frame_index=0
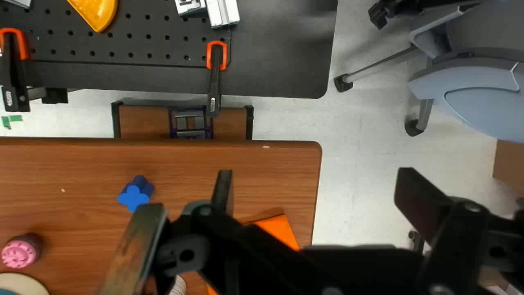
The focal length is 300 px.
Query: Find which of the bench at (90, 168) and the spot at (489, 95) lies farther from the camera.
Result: the spot at (489, 95)
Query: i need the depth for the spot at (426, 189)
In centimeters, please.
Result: 13.4 centimetres
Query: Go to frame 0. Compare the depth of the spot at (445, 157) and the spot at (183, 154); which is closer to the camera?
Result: the spot at (183, 154)
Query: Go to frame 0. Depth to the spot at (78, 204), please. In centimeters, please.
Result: 47.4 centimetres
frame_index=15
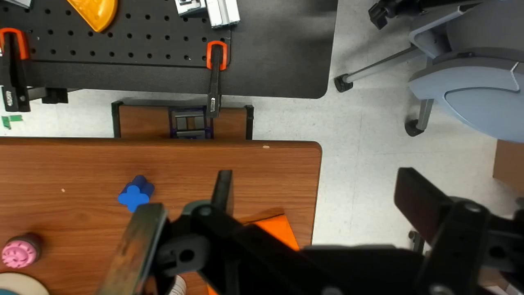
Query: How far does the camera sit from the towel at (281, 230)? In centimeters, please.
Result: 51.8 centimetres
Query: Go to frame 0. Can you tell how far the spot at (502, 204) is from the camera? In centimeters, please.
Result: 152.8 centimetres
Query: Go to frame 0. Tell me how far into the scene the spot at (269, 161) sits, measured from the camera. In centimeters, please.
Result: 49.2 centimetres
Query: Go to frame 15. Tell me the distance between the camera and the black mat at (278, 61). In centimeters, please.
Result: 45.9 centimetres
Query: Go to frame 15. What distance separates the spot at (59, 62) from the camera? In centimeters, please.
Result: 42.0 centimetres
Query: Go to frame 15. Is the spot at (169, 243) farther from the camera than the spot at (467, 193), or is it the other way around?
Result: the spot at (467, 193)
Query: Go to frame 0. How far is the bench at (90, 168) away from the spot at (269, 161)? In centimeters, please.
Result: 27.7 centimetres
